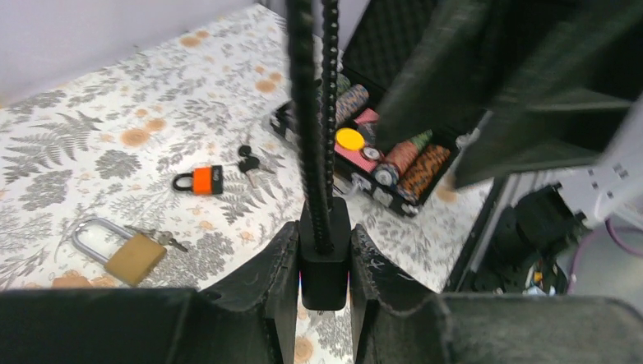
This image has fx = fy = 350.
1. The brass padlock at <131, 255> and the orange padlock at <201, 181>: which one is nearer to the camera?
the brass padlock
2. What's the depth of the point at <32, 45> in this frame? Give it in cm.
around 55.7 cm
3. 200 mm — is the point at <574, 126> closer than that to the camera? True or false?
true
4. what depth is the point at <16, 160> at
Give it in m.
around 0.506 m
